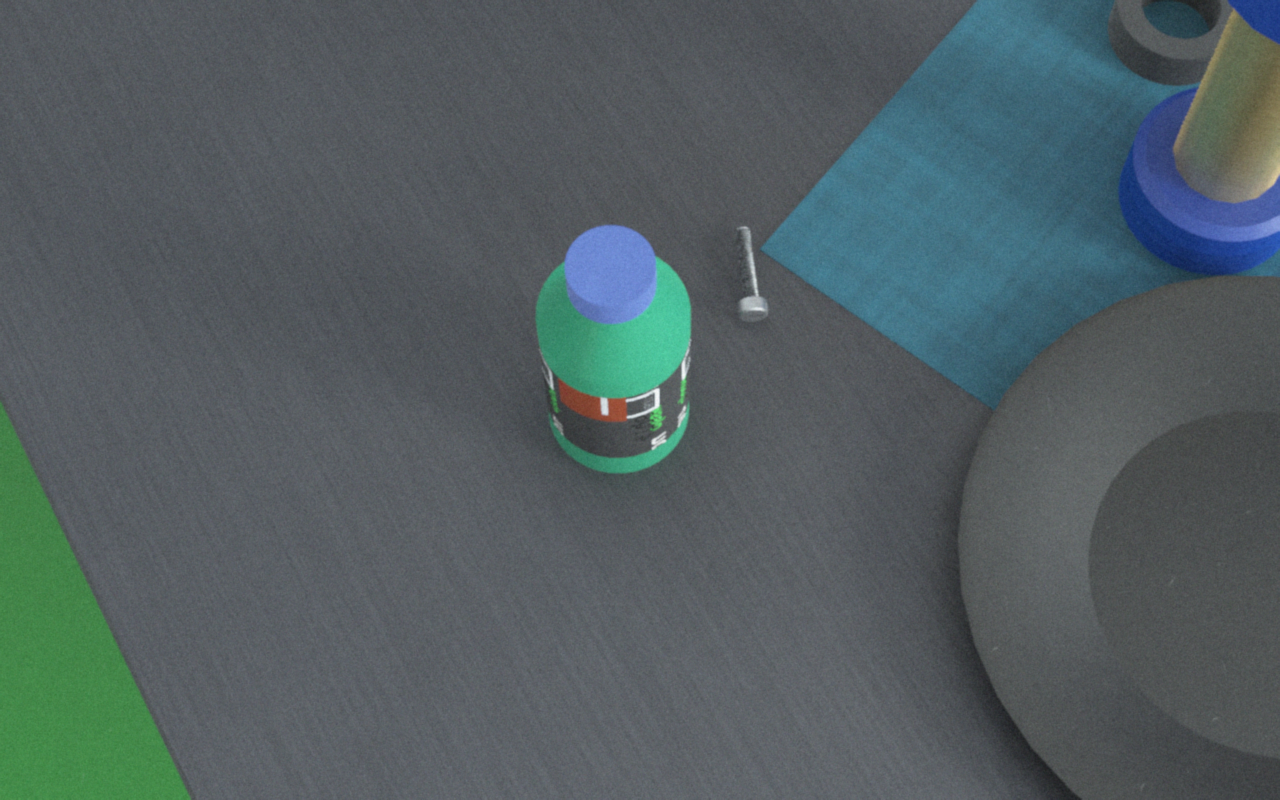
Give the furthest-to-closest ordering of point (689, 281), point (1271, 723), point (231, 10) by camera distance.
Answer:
point (231, 10), point (689, 281), point (1271, 723)

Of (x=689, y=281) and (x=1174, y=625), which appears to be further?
(x=689, y=281)

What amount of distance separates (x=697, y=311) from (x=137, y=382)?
0.712ft

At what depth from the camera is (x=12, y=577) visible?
1484 mm

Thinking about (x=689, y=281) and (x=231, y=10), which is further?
(x=231, y=10)

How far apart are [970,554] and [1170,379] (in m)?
0.109

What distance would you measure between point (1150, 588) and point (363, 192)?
340 mm

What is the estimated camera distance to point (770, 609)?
72.1cm

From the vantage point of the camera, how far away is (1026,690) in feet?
2.259

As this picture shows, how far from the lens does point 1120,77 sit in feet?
2.659

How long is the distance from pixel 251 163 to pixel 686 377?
21.5 centimetres

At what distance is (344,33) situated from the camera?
82.6 cm

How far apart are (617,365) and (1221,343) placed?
9.48 inches

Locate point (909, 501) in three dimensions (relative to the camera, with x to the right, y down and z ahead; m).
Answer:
(0.100, 0.038, 0.737)

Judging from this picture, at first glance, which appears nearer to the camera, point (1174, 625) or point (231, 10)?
point (1174, 625)

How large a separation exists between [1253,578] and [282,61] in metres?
0.435

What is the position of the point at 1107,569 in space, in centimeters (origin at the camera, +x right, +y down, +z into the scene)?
(17.0, 6.1, 72.0)

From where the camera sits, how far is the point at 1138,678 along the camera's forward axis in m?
0.703

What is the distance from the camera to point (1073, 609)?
711 millimetres

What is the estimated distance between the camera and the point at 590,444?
2.370 feet

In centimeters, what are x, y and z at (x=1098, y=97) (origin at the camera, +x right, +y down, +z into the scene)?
(18.6, -12.3, 80.7)

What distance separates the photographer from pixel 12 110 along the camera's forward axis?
31.98 inches

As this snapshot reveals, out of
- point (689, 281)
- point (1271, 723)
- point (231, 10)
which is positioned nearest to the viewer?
point (1271, 723)
